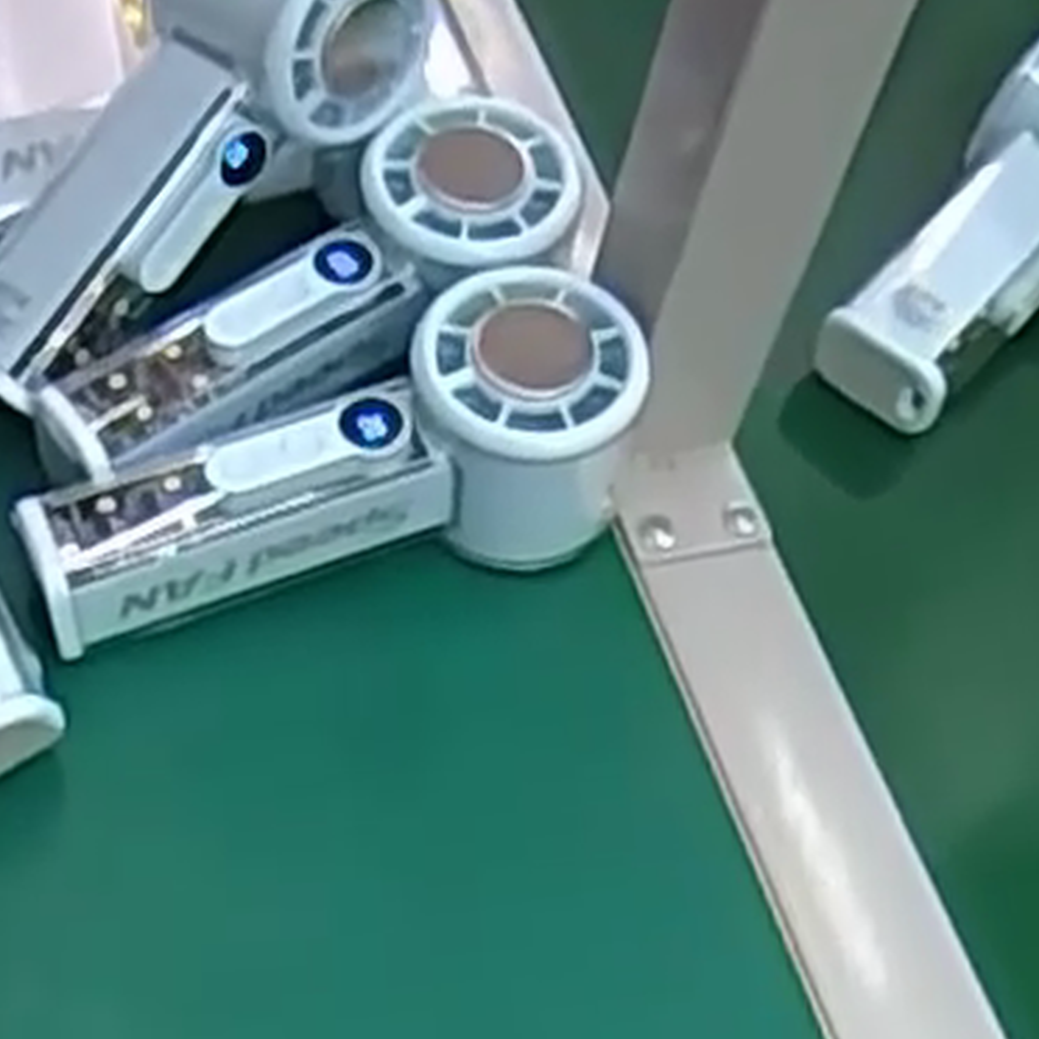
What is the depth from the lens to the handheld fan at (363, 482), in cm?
47.6
